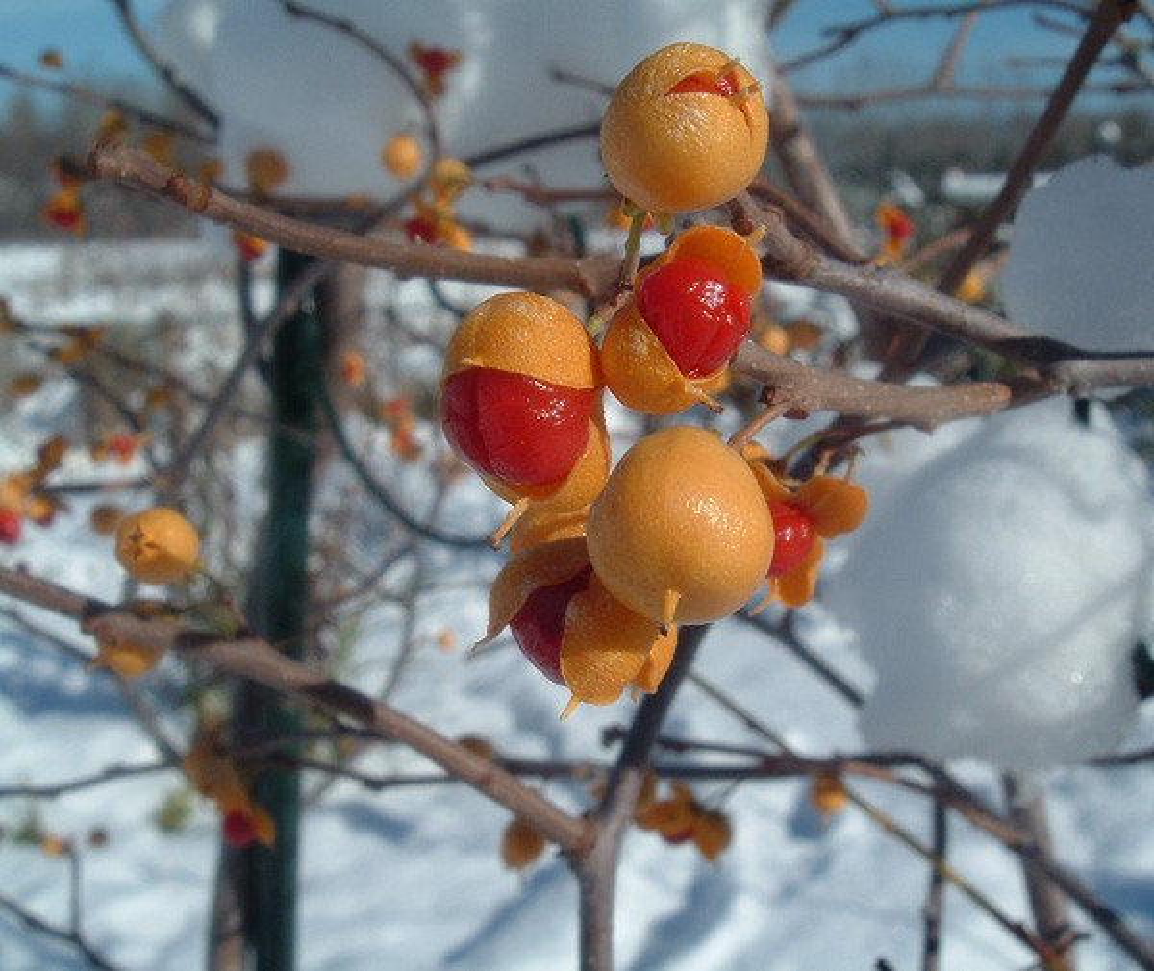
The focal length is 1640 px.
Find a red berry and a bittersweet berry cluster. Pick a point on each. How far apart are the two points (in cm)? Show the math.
Red berry: at (516, 425), depth ≈ 7.4 cm
Bittersweet berry cluster: at (649, 362), depth ≈ 7.5 cm
Offset across the image ≈ 0.7 cm
Depth offset = 7.5 − 7.4 = 0.1 cm
Distance = √(offset across the image² + depth offset²) = √(0.7² + 0.1²) = 0.7 cm
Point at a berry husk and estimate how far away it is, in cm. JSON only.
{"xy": [681, 529], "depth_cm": 7.1}
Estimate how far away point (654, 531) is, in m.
0.071
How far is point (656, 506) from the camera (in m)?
0.071
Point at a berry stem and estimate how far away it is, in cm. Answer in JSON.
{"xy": [633, 248], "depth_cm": 7.5}
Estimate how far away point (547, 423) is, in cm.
7.5
